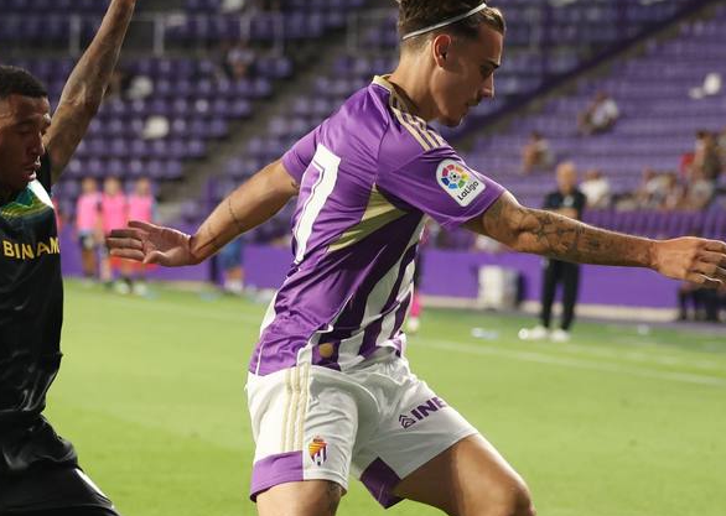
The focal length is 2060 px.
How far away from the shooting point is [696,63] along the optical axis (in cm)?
4273

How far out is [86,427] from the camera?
15874 mm

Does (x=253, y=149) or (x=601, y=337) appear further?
(x=253, y=149)

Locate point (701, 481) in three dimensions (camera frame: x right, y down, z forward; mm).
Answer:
(2193, 1453, 13420)

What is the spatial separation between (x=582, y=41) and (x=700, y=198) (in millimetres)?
11170

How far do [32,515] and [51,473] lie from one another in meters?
0.14

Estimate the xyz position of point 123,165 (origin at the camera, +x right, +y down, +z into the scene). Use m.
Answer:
(-5.57, -2.16, 47.91)

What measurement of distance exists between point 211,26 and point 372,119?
147 ft

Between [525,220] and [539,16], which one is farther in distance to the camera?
[539,16]

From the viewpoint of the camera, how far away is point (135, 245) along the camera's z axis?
6.45m

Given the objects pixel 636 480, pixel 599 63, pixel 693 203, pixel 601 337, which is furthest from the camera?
pixel 599 63

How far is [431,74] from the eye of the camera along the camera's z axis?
5.97 metres

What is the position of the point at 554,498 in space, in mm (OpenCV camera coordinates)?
(1162, 1459, 12536)

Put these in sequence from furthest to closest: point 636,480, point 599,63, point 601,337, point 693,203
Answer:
point 599,63, point 693,203, point 601,337, point 636,480

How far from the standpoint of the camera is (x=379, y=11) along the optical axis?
49530mm

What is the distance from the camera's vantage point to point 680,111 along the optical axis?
41.2 meters

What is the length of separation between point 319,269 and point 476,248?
108ft

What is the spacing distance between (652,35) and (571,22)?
6.13 feet

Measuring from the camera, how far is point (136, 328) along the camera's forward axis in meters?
28.4

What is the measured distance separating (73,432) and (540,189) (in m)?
24.9

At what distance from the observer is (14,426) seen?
5.90 metres

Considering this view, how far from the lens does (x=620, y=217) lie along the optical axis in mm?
36099

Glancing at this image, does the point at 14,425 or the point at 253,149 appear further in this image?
the point at 253,149
